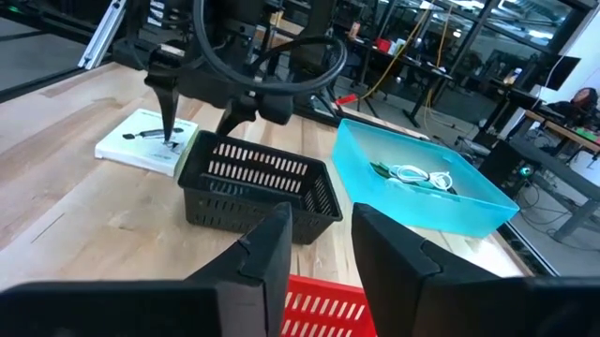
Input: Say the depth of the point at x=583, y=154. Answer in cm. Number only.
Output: 307.1
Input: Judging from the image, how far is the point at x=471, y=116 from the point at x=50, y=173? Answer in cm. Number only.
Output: 495.8
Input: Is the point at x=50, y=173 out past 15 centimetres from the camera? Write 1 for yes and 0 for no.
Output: 1
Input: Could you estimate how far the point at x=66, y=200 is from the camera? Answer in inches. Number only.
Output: 10.6
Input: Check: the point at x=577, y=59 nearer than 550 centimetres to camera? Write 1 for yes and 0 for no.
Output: 1
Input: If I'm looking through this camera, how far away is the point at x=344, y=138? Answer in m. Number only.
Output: 0.494
